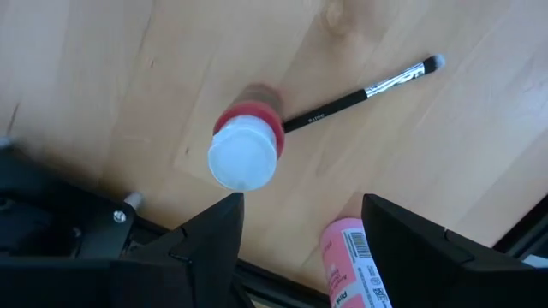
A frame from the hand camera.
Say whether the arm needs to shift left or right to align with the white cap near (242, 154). Confirmed: left.
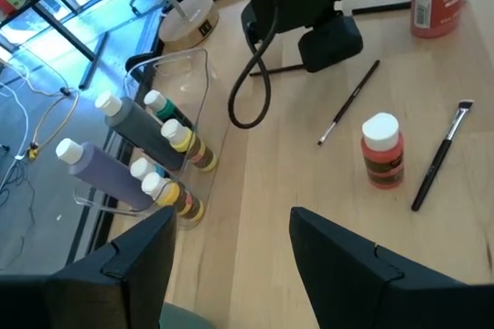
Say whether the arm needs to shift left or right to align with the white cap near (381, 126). Confirmed: right.
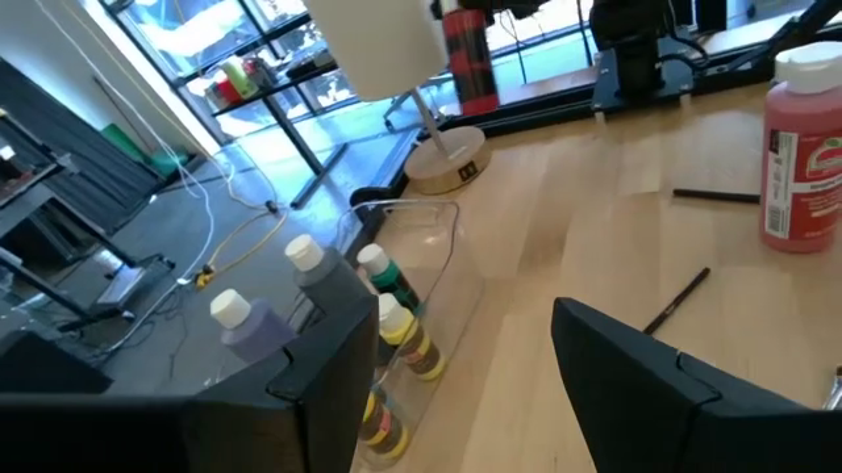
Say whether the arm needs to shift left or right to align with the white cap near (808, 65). Confirmed: right.
